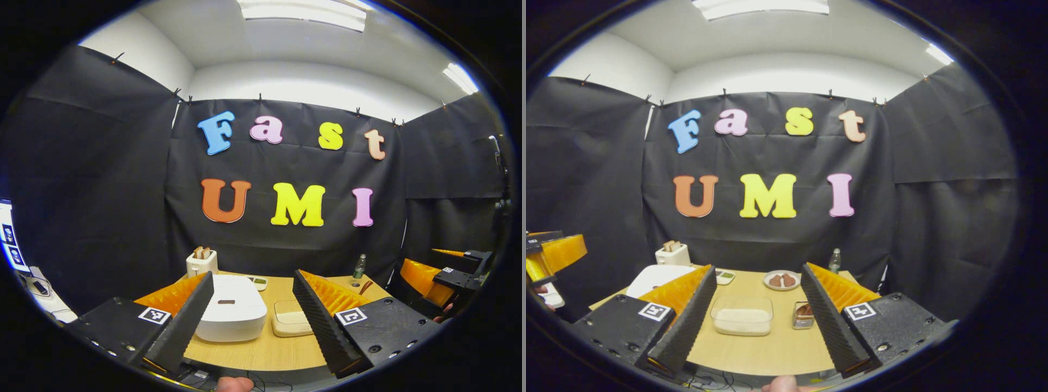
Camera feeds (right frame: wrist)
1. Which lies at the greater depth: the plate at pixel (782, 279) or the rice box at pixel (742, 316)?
The plate is deeper.
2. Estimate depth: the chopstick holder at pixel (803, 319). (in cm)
Around 44.1 centimetres.
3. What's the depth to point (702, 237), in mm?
The camera is 1018 millimetres from point (702, 237).
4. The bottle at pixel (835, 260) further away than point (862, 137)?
no
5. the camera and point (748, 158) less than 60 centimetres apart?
no
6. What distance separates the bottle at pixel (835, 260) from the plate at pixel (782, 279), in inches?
I'd say 12.0 inches.
